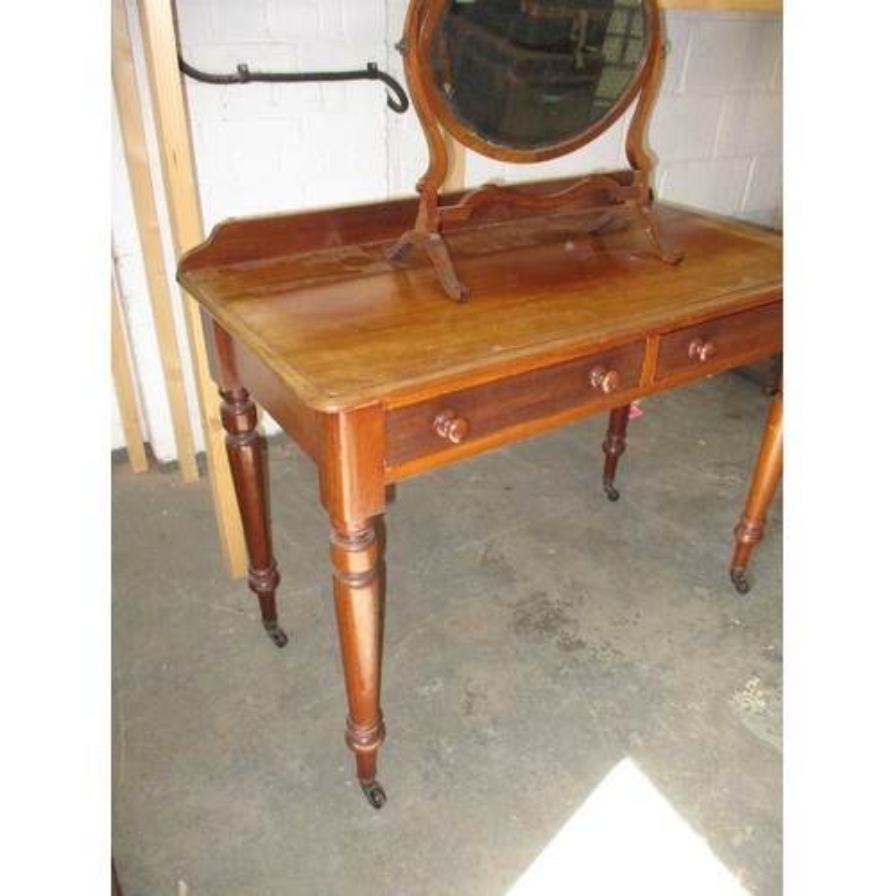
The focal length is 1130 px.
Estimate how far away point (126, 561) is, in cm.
276.5
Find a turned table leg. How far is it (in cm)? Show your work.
Position in the image: (359, 644)
Edge pixels: (352, 529), (373, 805)
Size in the image = √((373 − 352)² + (805 − 529)²) = 277 px
Physical size ≈ 47.9 cm
Depth = focal length × physical size ÷ size in the image = 1130 × 47.9 ÷ 277 = 195.4 cm
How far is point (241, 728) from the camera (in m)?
2.312
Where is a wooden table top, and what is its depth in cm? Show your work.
Position in the image: (502, 319)
Edge pixels: (206, 309), (782, 276)
Size in the image = √((782 − 206)² + (309 − 276)²) = 577 px
Physical size ≈ 106.2 cm
Depth = focal length × physical size ÷ size in the image = 1130 × 106.2 ÷ 577 = 208.0 cm
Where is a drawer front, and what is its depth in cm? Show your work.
Position in the image: (509, 404)
Edge pixels: (386, 441), (642, 362)
Size in the image = √((642 − 386)² + (441 − 362)²) = 268 px
Physical size ≈ 45.6 cm
Depth = focal length × physical size ÷ size in the image = 1130 × 45.6 ÷ 268 = 192.3 cm
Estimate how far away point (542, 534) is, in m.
2.940
